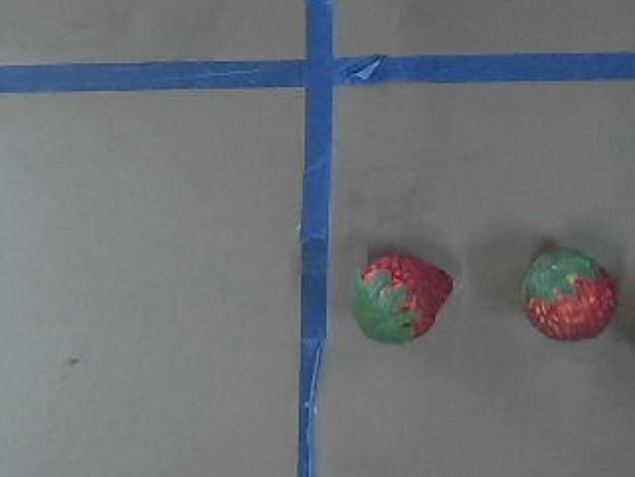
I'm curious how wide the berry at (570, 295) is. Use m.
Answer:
About 0.032 meters, judging by the image.
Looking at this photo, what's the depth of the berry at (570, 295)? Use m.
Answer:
About 0.319 meters from the camera.
